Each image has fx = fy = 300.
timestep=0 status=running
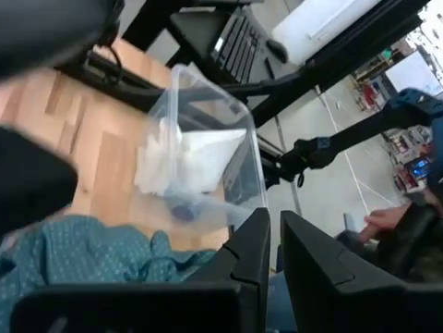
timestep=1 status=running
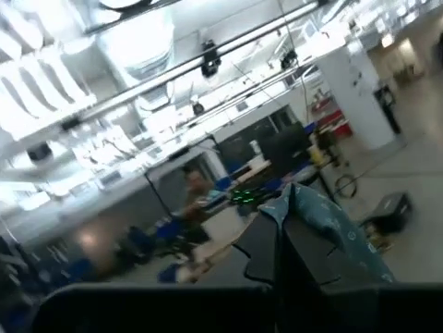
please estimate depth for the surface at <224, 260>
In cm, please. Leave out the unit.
6.9

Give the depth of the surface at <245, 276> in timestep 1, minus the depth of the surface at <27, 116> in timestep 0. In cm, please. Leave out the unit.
-40.6

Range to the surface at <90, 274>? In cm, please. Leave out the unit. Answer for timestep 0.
32.9

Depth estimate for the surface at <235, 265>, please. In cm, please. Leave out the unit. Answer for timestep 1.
6.5

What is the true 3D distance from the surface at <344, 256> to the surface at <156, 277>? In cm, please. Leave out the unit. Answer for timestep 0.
34.0

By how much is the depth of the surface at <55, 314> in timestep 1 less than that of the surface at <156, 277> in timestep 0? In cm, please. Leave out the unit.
33.1

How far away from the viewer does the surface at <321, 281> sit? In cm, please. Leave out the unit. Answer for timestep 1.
5.8

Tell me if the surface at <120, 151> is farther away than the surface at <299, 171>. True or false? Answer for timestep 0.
False.

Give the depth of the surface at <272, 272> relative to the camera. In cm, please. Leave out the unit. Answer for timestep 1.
6.3

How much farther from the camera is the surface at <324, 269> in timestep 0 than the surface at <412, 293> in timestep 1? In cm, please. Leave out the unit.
2.9

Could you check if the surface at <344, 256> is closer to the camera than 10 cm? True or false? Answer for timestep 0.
True.

